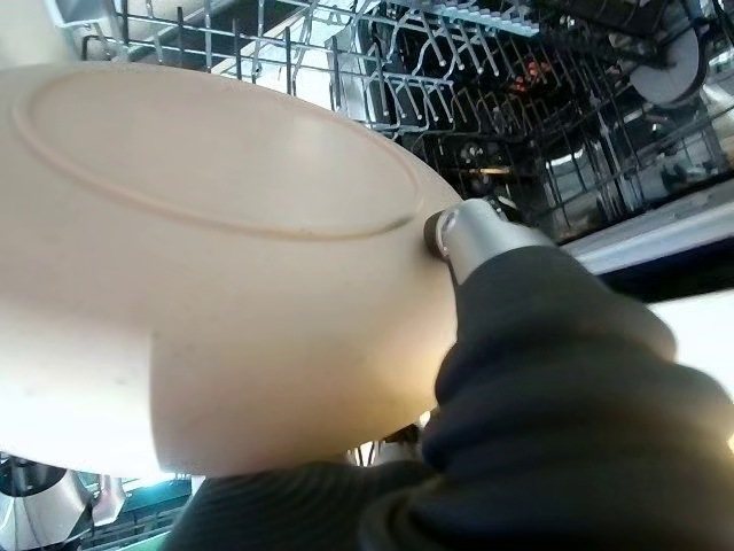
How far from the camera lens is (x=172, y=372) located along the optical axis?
69 millimetres

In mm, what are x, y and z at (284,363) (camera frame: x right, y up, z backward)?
(-16, -18, -75)

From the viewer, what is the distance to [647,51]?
32.6cm

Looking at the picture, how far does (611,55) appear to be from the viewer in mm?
305

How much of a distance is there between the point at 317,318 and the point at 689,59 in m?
0.436

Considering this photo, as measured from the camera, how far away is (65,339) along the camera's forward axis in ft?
0.219

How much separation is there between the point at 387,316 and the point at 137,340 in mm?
54

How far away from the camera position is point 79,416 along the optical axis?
0.220 ft

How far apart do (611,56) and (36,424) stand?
43.1cm

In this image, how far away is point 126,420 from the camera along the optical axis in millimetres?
68

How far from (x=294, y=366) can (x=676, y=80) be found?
1.451 ft

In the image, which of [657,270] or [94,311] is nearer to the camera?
[94,311]

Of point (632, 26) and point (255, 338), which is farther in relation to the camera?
point (632, 26)

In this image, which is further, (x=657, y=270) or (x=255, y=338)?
(x=657, y=270)

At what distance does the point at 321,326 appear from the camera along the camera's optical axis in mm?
80

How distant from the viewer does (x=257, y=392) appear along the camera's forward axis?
2.86 inches

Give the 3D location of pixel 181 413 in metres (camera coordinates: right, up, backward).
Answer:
(-0.035, -0.027, -0.069)
